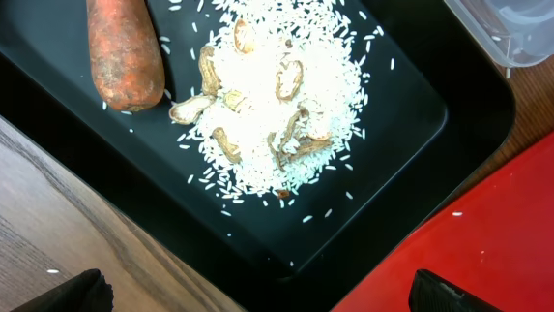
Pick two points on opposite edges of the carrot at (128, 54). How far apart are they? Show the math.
Real span ≈ 3.3 cm
Endpoints: (90, 57), (160, 52)
Apparent span = √((160 - 90)² + (57 - 52)²) = 70 px
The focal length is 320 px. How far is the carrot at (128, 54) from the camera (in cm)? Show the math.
Distance from the camera = focal length × real span / apparent span = 320 × 3.3 / 70 = 15.1 cm
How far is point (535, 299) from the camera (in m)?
0.236
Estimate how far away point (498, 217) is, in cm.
22.0
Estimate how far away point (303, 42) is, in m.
0.185
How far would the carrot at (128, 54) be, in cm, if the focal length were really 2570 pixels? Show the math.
Distance from the camera = focal length × real span / apparent span = 2570 × 3.3 / 70 = 121.2 cm
